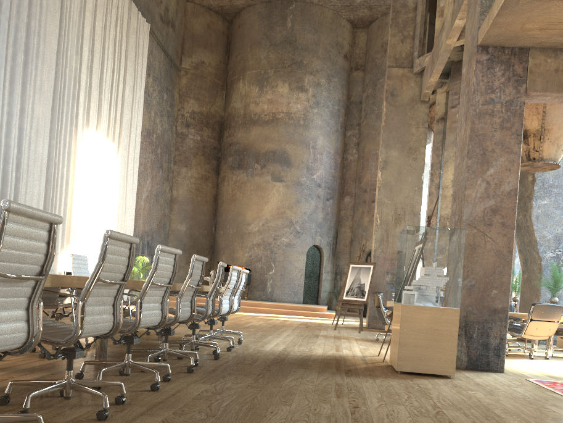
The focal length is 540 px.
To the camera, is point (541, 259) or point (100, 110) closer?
point (541, 259)

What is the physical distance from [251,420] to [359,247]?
60.4 feet

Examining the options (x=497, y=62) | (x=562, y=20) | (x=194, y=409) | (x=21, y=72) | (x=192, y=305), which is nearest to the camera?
(x=194, y=409)

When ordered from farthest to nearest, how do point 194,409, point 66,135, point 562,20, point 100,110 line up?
point 100,110 > point 66,135 > point 562,20 > point 194,409

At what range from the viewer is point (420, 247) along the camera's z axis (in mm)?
57558

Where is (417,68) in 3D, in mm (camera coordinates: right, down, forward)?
(3286, -3416, 13786)

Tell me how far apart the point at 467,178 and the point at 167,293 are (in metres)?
4.08

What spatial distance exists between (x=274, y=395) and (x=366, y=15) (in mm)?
20641

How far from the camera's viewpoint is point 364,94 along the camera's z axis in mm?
22531

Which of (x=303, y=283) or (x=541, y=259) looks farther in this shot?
(x=303, y=283)

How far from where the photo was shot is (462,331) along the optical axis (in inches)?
249

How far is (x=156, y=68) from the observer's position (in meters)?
19.1

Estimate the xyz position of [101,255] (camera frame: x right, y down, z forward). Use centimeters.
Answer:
(-95, 23, 286)

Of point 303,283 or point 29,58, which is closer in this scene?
point 29,58

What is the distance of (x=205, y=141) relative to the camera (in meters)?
22.1

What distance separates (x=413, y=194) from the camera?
13.6 m

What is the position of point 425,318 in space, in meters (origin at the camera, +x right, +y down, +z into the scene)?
(1.49, 1.10, 5.50)

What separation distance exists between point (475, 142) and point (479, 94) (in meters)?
0.57

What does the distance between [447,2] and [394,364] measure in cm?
866

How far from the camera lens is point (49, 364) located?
14.6 feet

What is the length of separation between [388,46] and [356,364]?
10266mm

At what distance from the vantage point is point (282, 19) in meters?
21.5

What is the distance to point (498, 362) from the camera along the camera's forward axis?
622cm
